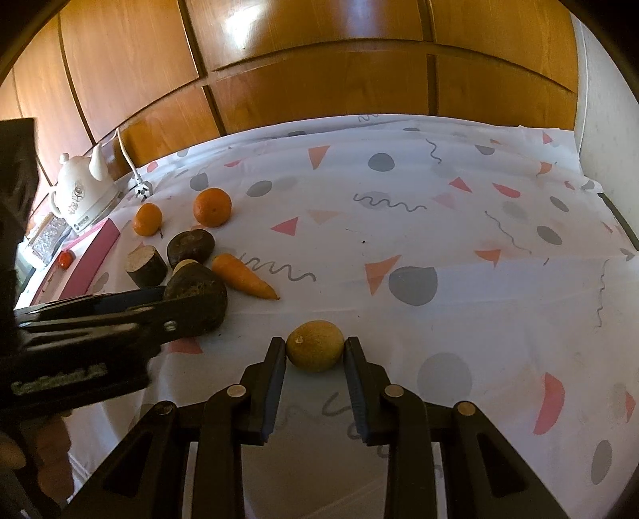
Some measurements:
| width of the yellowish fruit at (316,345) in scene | 27 millimetres |
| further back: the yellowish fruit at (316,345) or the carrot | the carrot |
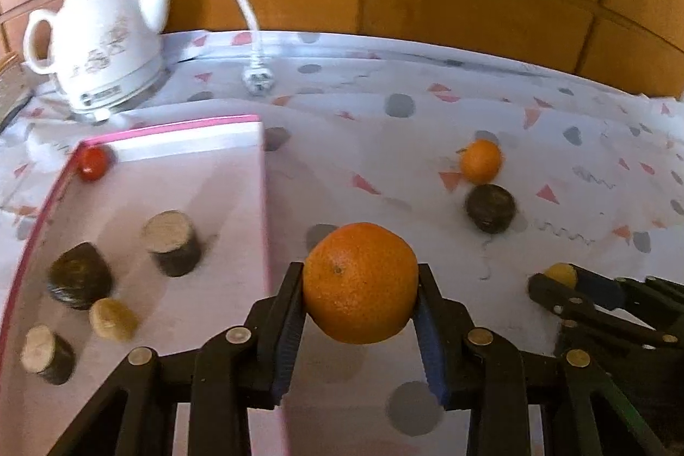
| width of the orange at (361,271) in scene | 36 millimetres |
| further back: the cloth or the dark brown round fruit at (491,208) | the cloth |
